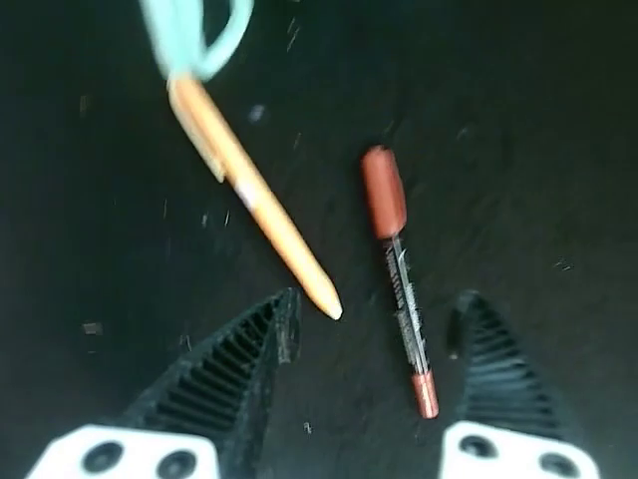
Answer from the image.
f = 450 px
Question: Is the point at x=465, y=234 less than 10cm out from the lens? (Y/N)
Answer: N

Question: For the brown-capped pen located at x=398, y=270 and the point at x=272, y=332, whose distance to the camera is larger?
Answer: brown-capped pen located at x=398, y=270

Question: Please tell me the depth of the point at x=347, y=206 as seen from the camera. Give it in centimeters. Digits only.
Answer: 23.4

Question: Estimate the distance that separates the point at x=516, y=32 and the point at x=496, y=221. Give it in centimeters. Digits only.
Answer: 10.2

